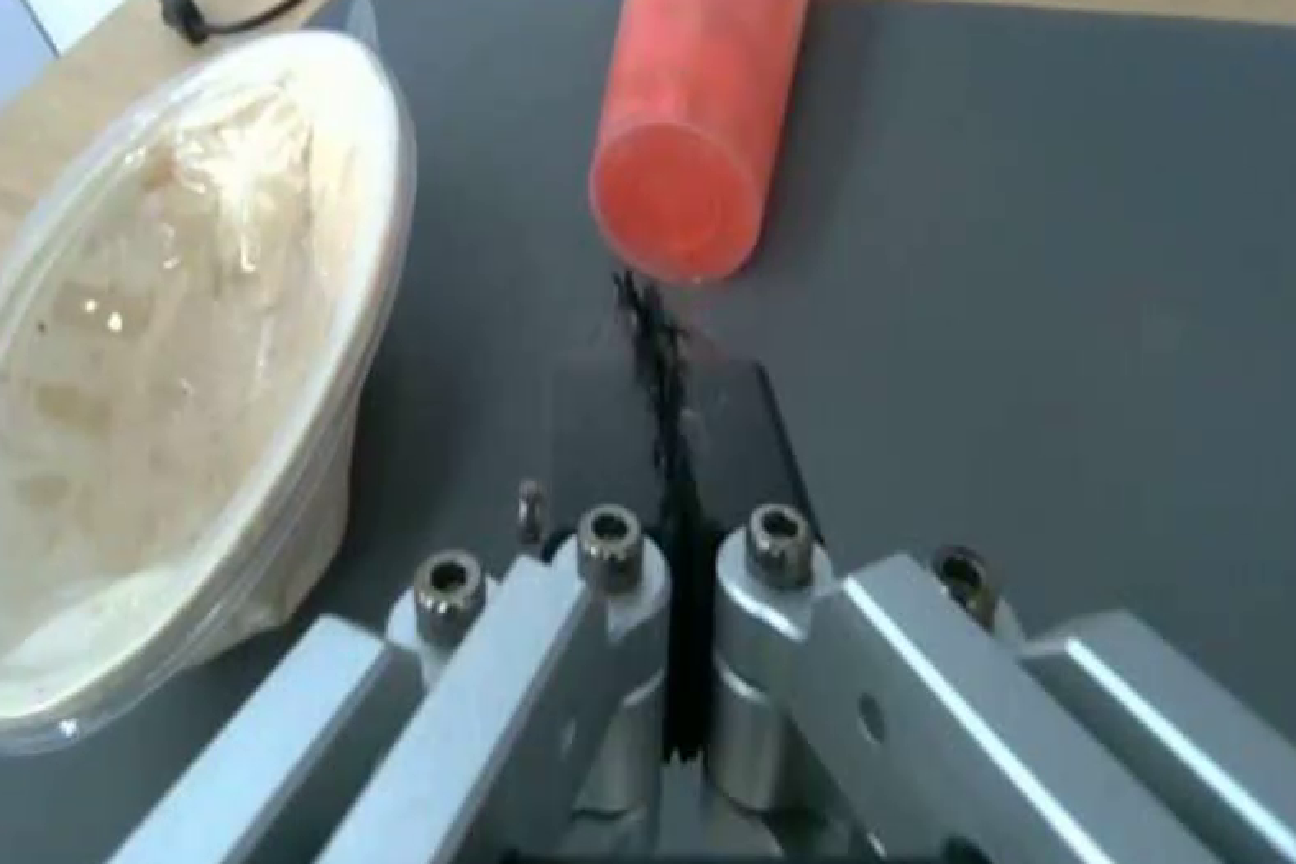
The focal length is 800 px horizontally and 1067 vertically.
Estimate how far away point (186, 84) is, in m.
0.309
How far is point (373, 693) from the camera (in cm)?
7.5
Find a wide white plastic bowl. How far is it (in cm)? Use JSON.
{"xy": [109, 519], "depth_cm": 23.6}
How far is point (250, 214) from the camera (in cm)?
30.6
